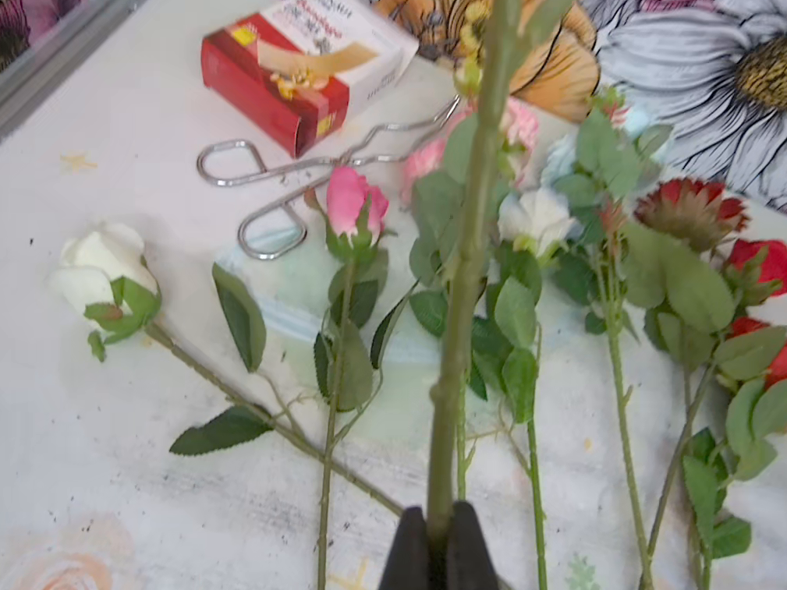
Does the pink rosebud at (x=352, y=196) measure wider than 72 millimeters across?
No
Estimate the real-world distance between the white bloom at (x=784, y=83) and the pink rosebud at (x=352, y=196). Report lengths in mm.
423 millimeters
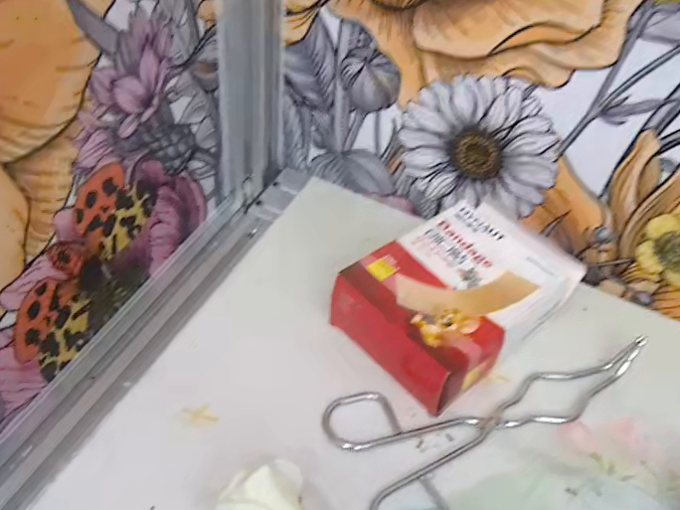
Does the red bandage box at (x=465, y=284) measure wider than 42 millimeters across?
Yes
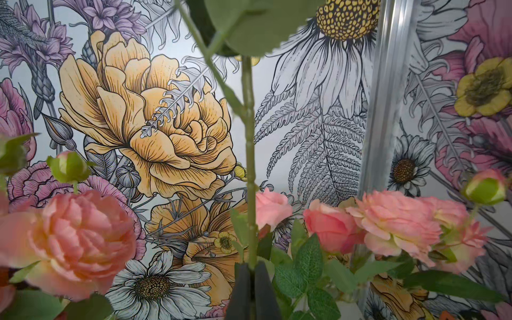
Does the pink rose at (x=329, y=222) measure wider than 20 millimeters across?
Yes
